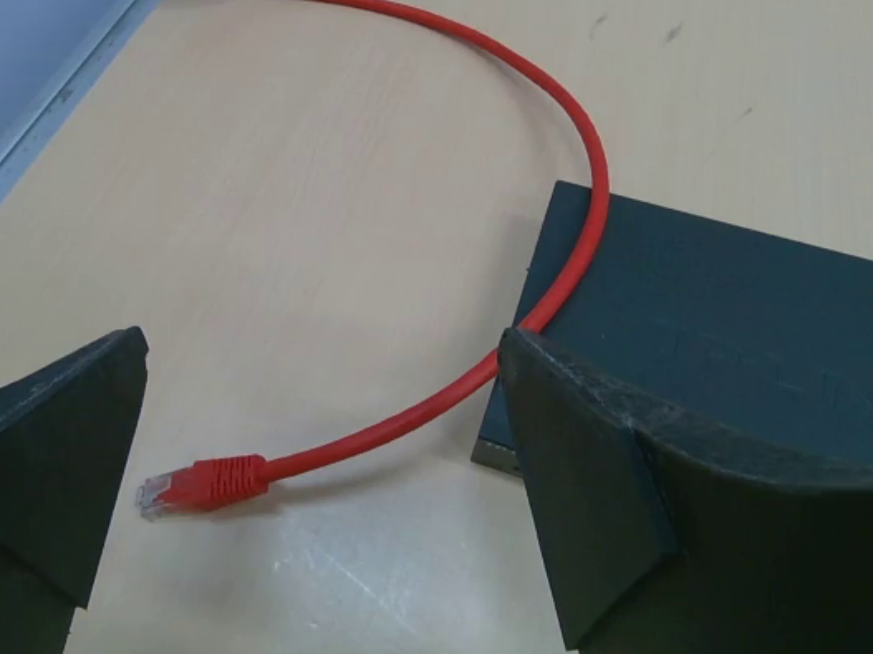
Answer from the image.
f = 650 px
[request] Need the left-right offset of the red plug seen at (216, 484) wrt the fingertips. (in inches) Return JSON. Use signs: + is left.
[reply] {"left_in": 1.3}
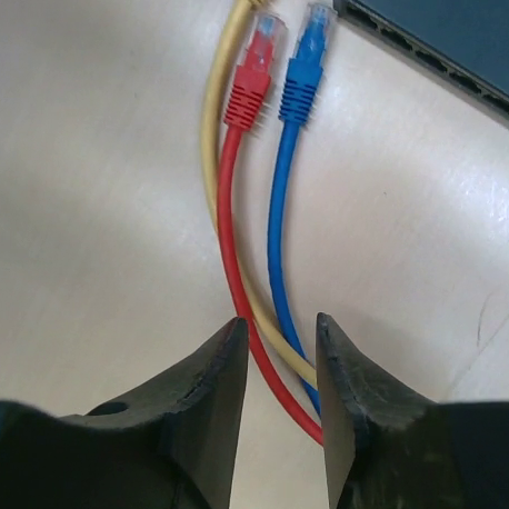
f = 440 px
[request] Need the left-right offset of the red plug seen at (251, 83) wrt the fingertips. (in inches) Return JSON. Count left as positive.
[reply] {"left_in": 0.5}
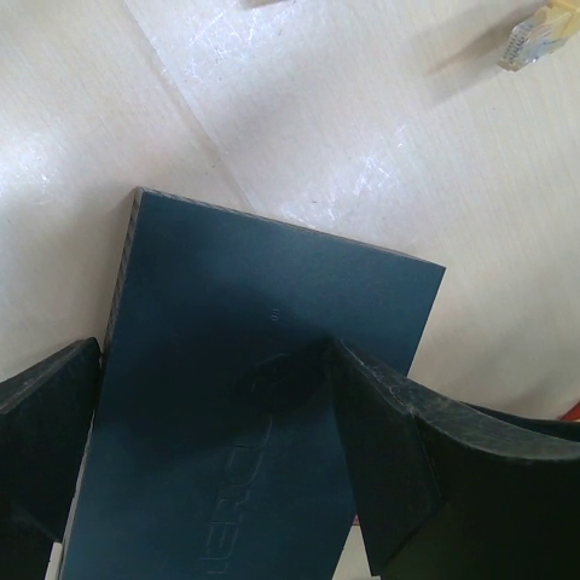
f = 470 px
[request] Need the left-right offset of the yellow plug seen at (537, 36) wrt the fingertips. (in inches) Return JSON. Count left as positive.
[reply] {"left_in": -4.0}
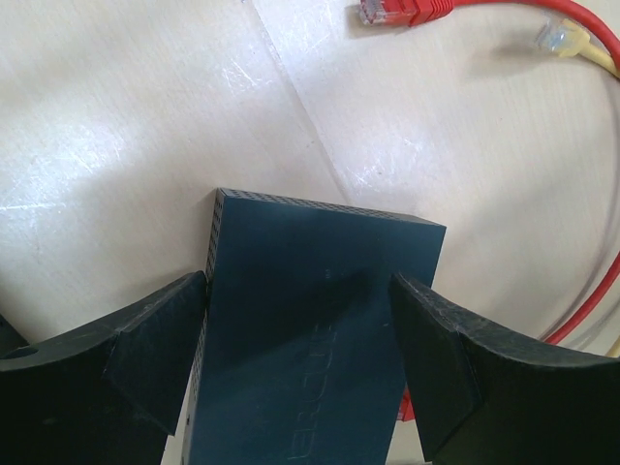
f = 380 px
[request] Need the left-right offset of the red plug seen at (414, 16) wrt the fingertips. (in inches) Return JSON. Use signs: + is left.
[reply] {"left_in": -1.8}
